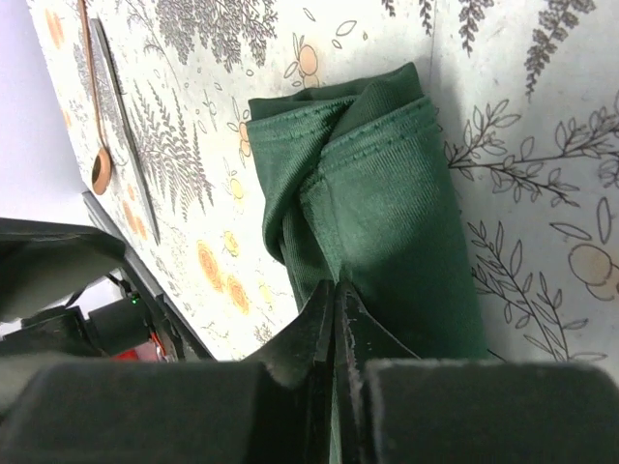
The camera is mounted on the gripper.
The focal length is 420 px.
The z-distance from the camera to the surface at (428, 341) is 4.6 inches.
The camera depth at the surface at (144, 75) is 11.0 inches.
Measured from the camera, the surface at (27, 126) sits behind the surface at (462, 189) by 20.9 inches.
Measured from the camera, the surface at (209, 276) is 12.1 inches away.
With the surface at (601, 339) set to zero depth, the surface at (292, 208) sits at 2.2 inches.
Taking depth into account, the surface at (27, 126) and the surface at (209, 276) are 20.1 inches apart.
Measured in 3D, the distance from the surface at (144, 75) to the surface at (292, 208) is 7.6 inches.
